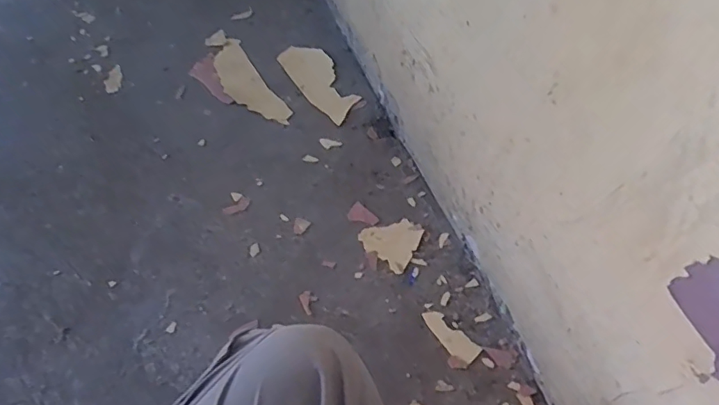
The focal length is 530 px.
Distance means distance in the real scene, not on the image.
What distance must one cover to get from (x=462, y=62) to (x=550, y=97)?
0.508 ft

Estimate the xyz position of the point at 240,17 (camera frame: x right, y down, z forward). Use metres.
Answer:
(-0.233, -0.362, 1.039)

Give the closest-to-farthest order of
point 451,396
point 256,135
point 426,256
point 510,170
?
point 510,170 → point 451,396 → point 426,256 → point 256,135

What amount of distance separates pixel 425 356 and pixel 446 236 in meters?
0.176

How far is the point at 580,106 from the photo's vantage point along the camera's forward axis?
1.435 ft

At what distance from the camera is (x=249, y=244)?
2.533 feet

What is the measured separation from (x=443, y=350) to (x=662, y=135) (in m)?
0.424

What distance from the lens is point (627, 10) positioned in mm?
361

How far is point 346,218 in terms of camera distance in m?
0.789

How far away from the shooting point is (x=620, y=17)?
14.53 inches

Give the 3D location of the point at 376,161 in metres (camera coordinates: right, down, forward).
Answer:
(0.027, -0.066, 0.853)

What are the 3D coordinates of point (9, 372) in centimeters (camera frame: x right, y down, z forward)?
(-44.1, 21.4, 67.0)

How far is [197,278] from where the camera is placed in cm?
73.8

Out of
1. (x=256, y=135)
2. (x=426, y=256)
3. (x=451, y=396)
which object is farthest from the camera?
(x=256, y=135)

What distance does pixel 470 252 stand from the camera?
0.748 metres

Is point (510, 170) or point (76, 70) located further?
point (76, 70)

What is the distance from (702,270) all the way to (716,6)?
17.4 cm

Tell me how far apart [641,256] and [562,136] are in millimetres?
121

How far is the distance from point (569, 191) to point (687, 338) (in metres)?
0.152

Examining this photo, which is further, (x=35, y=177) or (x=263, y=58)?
(x=263, y=58)

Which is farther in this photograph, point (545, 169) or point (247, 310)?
point (247, 310)

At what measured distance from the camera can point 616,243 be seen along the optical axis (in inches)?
17.39

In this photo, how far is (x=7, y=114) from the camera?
2.901 feet
